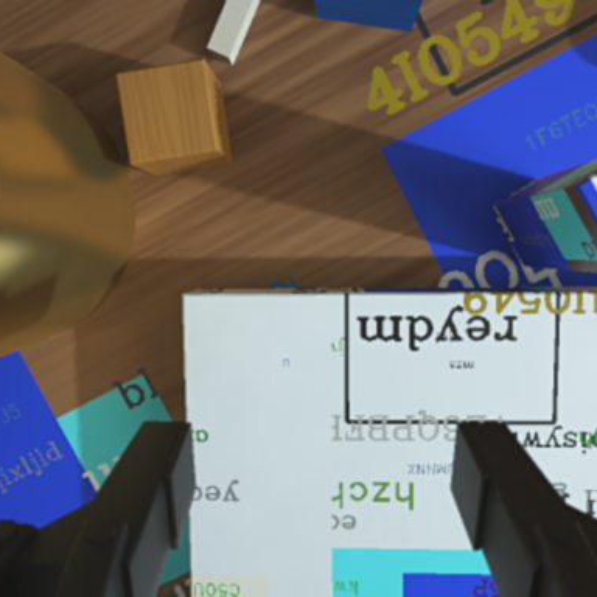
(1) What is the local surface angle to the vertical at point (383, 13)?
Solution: roughly 0°
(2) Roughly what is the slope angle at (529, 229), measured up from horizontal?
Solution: roughly 90°
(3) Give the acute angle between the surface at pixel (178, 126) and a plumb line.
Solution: roughly 90°
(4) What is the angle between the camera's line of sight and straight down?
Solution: roughly 6°
